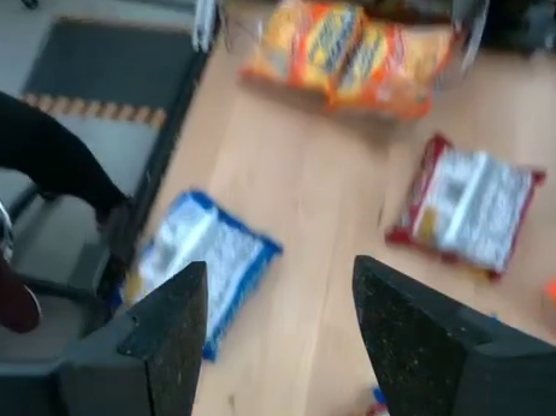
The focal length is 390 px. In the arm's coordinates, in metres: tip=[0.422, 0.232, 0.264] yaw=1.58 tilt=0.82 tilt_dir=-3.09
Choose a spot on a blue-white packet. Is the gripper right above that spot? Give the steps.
Blue-white packet: pixel (226, 261)
Spot straight below the gripper: (262, 366)
Error right in the image ≈ -0.031 m
Error up in the image ≈ 0.084 m
Image right, in the arm's axes = (cos(yaw), sin(yaw)) = (cos(1.58), sin(1.58)) = (-0.009, 1.000)
Image up, in the arm's axes = (-sin(yaw), cos(yaw)) = (-1.000, -0.009)
Move = error right · image right + error up · image up = -0.031 · (-0.009, 1.000) + 0.084 · (-1.000, -0.009) = (-0.084, -0.032) m
New position = tip + move = (0.422, 0.232) + (-0.084, -0.032) = (0.338, 0.200) m
Distance to move = √((-0.084)² + (-0.032)²) = 0.090 m
Lined up (within 0.02 m)? 0.090 ≥ 0.02, so no
